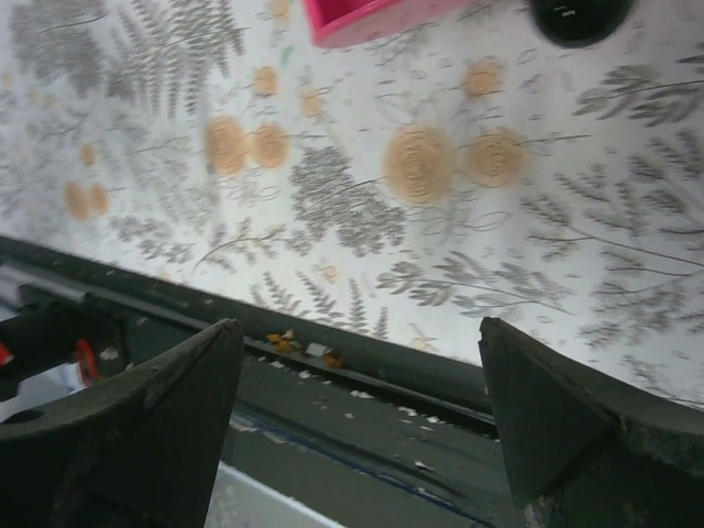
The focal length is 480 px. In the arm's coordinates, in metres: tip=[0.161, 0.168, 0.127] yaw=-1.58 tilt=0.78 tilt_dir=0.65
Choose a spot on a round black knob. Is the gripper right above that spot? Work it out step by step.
Round black knob: pixel (576, 22)
Where the gripper would land: (485, 247)
Offset right in the picture ≈ 0.048 m
Offset up in the picture ≈ 0.088 m
Picture right, in the arm's axes = (cos(yaw), sin(yaw)) = (cos(-1.58), sin(-1.58)) = (-0.009, -1.000)
Picture up, in the arm's axes = (-sin(yaw), cos(yaw)) = (1.000, -0.009)
Move = offset right × picture right + offset up × picture up = 0.048 × (-0.009, -1.000) + 0.088 × (1.000, -0.009) = (0.088, -0.049) m
New position = tip + move = (0.161, 0.168) + (0.088, -0.049) = (0.249, 0.119) m
Length of the move = √(0.088² + (-0.049)²) = 0.101 m
Lined up (within 0.02 m)? 0.101 ≥ 0.02, so no
